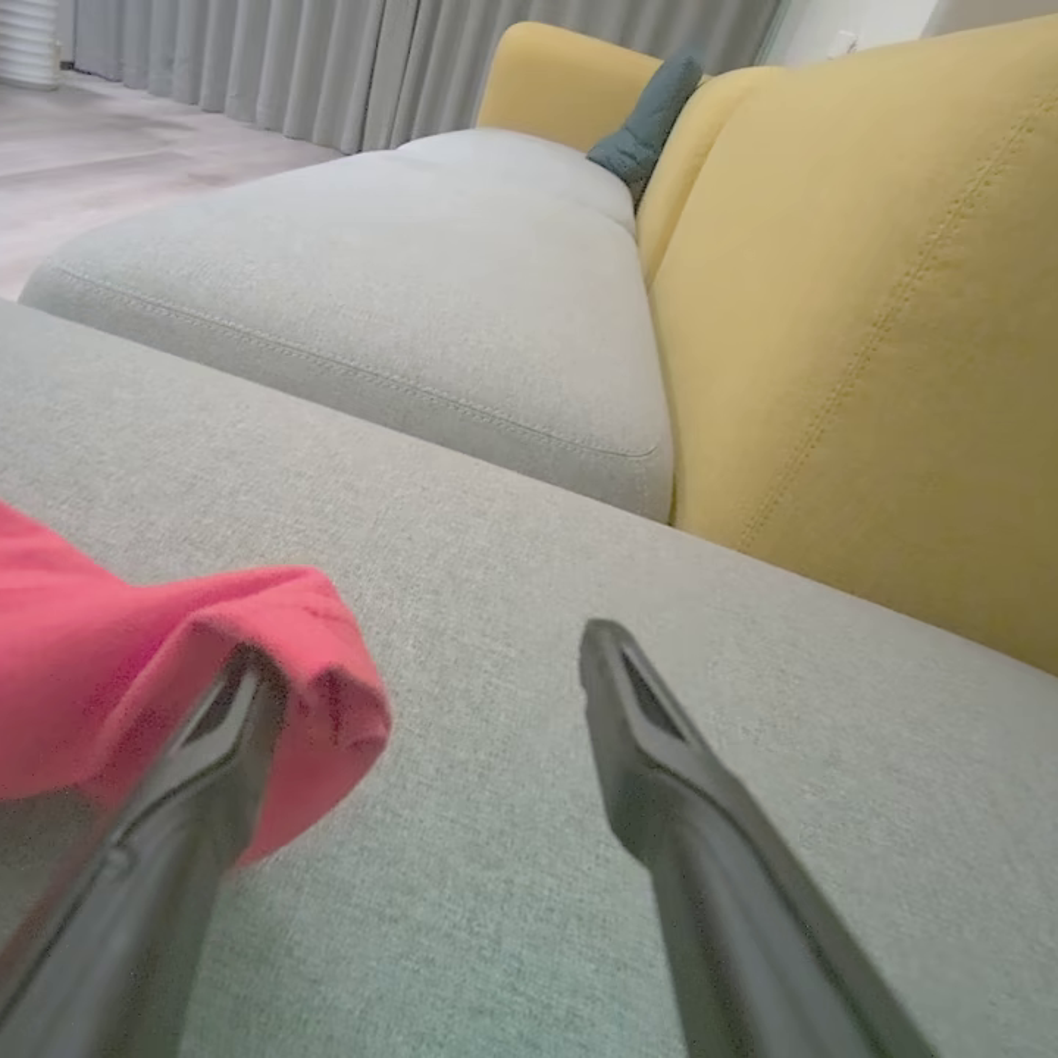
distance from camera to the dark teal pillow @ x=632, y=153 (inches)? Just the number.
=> 80.1
